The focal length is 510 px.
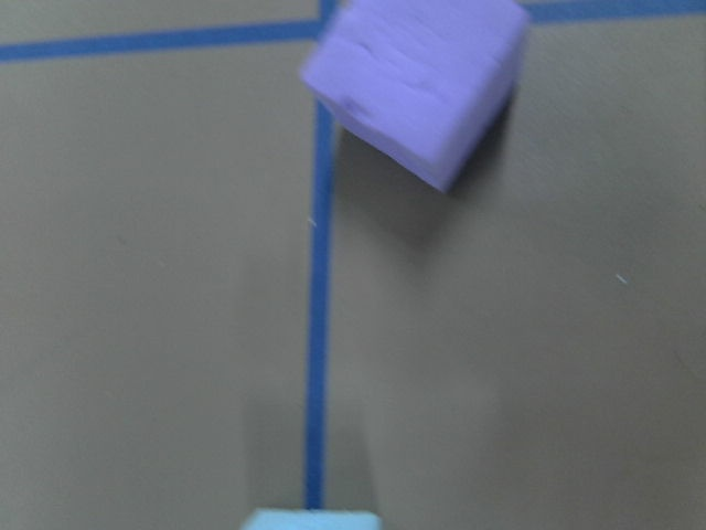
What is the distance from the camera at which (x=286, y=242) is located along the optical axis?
0.818 feet

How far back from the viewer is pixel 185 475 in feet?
0.846

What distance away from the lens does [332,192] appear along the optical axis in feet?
0.803

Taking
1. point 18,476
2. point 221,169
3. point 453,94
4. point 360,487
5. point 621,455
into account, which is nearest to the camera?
point 453,94

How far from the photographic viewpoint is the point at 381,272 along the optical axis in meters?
0.239

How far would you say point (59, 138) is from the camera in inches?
11.09

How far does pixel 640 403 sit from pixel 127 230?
258mm

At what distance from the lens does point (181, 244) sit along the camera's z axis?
0.262m

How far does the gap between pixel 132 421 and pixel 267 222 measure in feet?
0.415

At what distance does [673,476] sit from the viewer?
20.9 cm

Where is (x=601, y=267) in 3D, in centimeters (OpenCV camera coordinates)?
(10.6, 0.2, 21.8)

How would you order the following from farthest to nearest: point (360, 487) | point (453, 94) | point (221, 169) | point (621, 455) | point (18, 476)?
point (18, 476) > point (221, 169) > point (360, 487) > point (621, 455) > point (453, 94)

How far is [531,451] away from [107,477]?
215 mm

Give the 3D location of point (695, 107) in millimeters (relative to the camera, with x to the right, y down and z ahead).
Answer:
(142, -65, 211)

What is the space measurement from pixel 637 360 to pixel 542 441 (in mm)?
53

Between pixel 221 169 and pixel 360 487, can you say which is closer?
pixel 360 487

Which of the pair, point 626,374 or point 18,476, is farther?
point 18,476

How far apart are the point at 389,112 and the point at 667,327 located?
146 mm

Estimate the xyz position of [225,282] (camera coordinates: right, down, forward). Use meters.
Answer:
(-0.064, 0.009, 0.256)

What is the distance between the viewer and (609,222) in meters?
0.218

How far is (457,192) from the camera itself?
9.13 inches

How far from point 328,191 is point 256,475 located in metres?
0.143

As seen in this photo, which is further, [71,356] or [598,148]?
[71,356]
